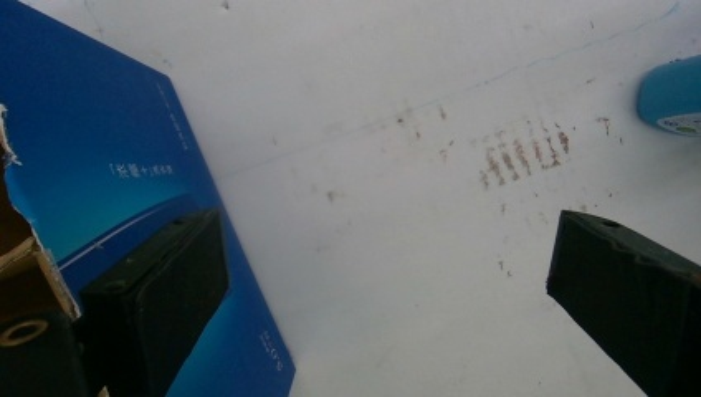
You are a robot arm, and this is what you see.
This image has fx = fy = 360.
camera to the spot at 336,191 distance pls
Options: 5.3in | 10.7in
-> 10.7in
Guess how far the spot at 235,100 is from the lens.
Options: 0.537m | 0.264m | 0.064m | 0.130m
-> 0.264m
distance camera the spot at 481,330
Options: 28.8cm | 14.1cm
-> 28.8cm
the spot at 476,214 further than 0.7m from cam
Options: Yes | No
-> No
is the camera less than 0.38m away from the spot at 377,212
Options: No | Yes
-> Yes
